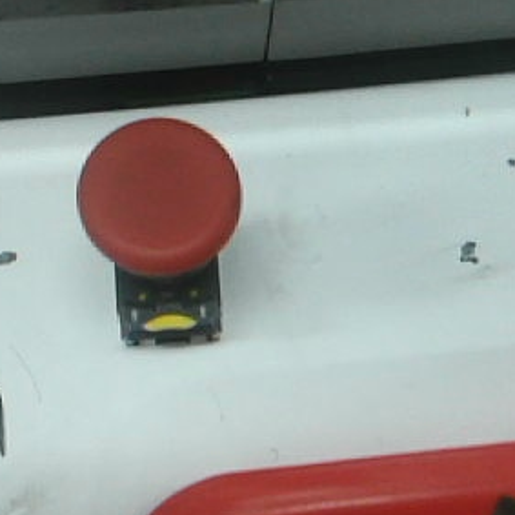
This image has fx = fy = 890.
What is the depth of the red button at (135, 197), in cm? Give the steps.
Real span ~ 3.8 cm
Opposite edges: (79, 197), (241, 197)
Span in pixels = 241 - 79 = 162 px
Distance from the camera = focal length * real span / span in pixels = 890 * 3.8 / 162 = 20.9 cm
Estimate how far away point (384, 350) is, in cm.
27.3
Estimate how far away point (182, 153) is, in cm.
21.1
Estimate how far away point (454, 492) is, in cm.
23.1
